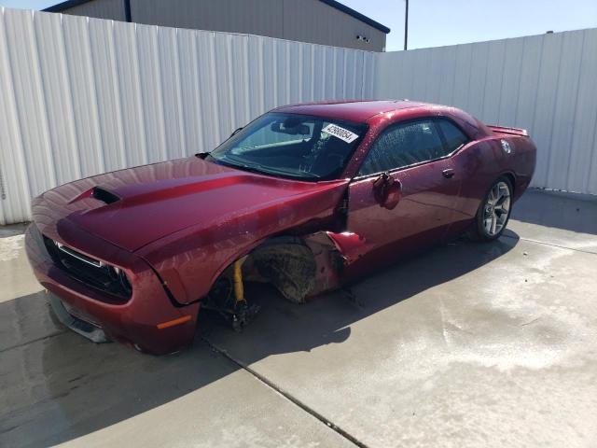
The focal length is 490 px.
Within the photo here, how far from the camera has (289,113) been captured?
14.3 feet

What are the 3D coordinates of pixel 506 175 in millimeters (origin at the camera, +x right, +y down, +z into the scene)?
(2139, -493, 4984)

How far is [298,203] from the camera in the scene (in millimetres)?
3162

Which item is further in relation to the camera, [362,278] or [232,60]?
[232,60]

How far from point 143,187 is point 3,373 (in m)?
1.37

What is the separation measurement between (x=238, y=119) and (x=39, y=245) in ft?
16.1

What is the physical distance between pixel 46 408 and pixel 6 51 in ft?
14.8

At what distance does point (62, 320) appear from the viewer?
3047mm

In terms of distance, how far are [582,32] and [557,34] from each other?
1.13 feet

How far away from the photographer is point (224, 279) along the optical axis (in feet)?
10.3

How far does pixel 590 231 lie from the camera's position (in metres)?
5.63

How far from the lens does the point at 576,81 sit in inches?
280

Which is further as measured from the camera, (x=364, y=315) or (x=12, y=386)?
(x=364, y=315)

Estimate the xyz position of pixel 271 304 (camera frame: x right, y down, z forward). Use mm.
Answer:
(-204, 618, 3723)

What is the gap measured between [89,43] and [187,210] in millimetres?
4221

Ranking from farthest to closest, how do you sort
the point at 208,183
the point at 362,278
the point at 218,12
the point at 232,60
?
the point at 218,12
the point at 232,60
the point at 362,278
the point at 208,183

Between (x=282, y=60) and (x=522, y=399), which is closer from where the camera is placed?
(x=522, y=399)

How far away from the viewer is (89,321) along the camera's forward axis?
285 cm

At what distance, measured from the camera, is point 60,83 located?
5.85 meters

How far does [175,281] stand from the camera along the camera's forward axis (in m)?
2.63

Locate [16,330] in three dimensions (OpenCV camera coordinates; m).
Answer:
(-1.93, 0.73, 3.31)

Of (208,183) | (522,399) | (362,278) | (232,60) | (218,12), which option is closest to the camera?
(522,399)

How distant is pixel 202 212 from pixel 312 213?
0.75m
